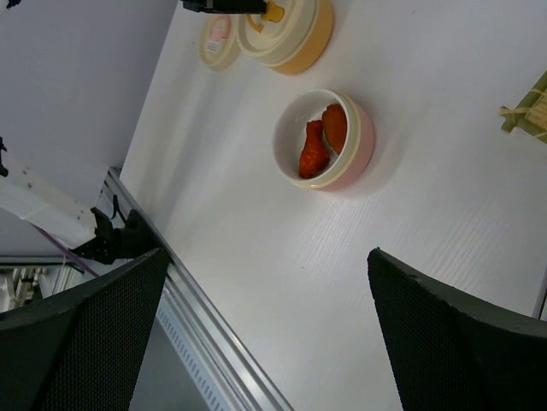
Operator: Is the food @ (314, 157) rightward of where the gripper currently is?
Robot: yes
Operator: Is the lid @ (270, 36) less than 0.7 meters from where the fingers end?
Robot: yes
Operator: Determine the axial distance between the fingertips and the food @ (314, 157). Roughly is fine.
Robot: Roughly 0.21 meters.
